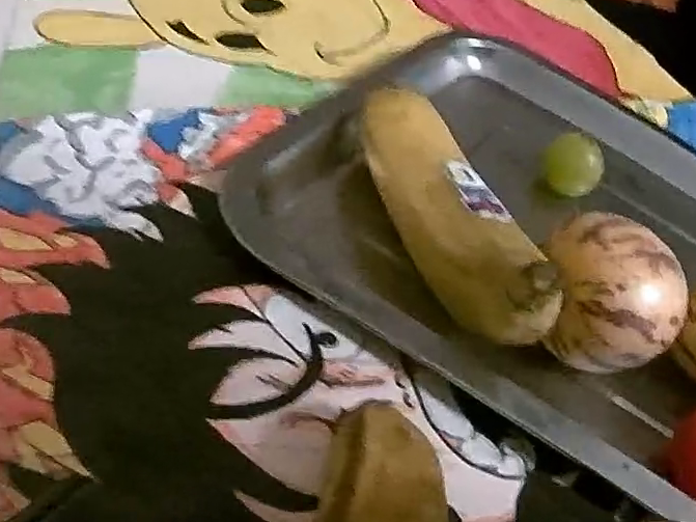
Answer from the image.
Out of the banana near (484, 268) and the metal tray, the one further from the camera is the metal tray.
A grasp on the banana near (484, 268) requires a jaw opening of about 3.4 centimetres.
